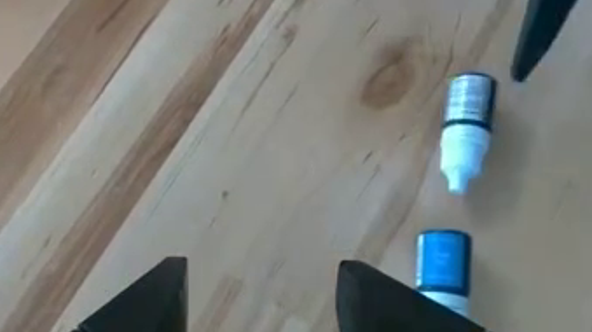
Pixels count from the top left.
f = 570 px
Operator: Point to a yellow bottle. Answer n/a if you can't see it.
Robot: n/a
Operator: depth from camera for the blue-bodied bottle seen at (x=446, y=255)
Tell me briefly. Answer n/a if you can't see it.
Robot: 0.216 m from the camera.
